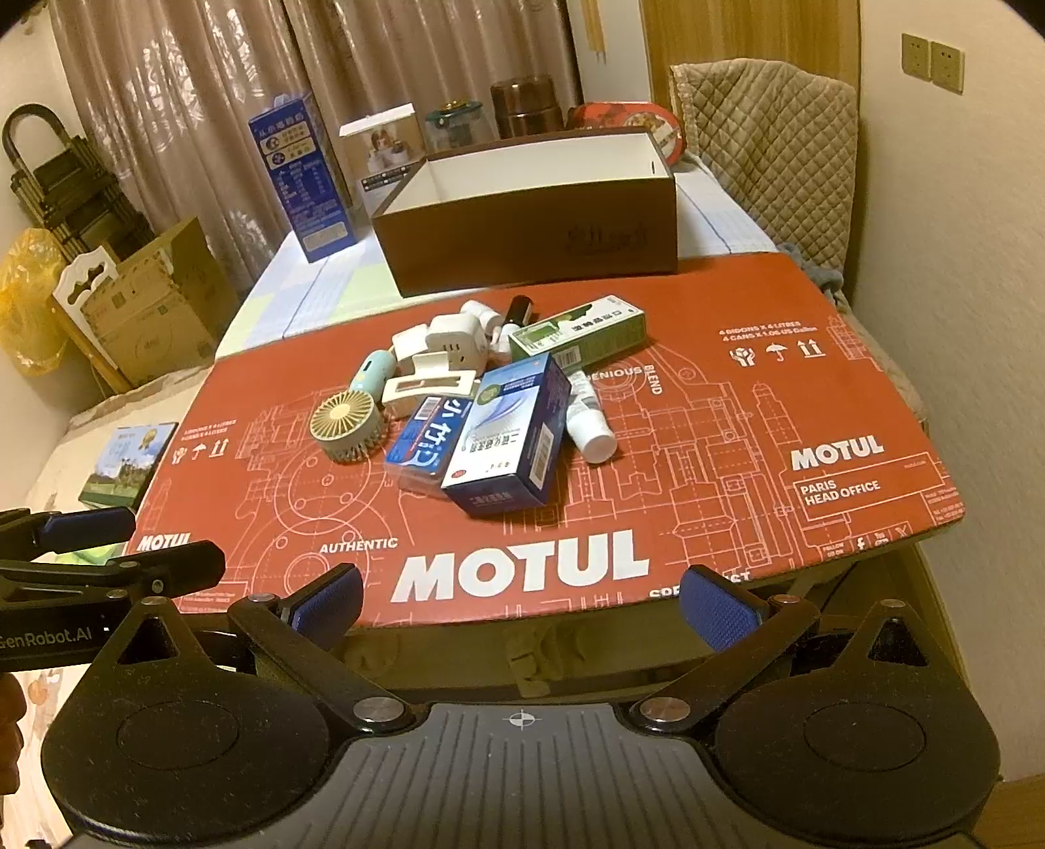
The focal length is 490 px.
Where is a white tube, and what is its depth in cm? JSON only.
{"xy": [589, 432], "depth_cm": 35.3}
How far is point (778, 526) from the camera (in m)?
0.30
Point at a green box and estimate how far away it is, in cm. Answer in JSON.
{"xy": [586, 334], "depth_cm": 41.0}
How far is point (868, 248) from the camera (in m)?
0.84
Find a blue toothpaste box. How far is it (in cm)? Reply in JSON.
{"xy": [502, 464], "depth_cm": 31.5}
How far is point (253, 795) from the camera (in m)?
0.04
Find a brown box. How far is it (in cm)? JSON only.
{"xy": [563, 204], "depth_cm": 46.5}
